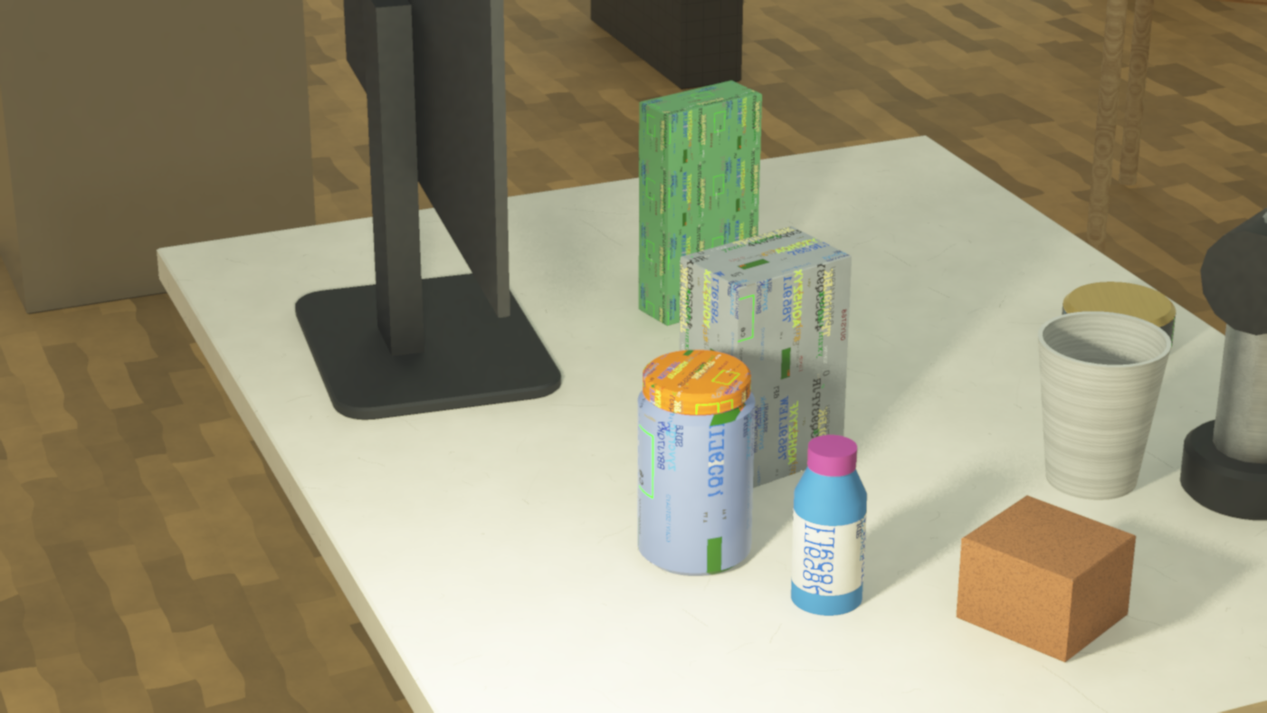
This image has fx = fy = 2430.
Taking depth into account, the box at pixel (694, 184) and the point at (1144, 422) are 0.42 m apart.
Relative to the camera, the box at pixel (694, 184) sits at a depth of 1.85 m.
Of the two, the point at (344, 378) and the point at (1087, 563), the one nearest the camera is the point at (1087, 563).
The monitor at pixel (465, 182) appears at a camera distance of 1.60 m.
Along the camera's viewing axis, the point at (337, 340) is 1.84 m out.
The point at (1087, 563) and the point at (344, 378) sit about 0.60 m from each other.
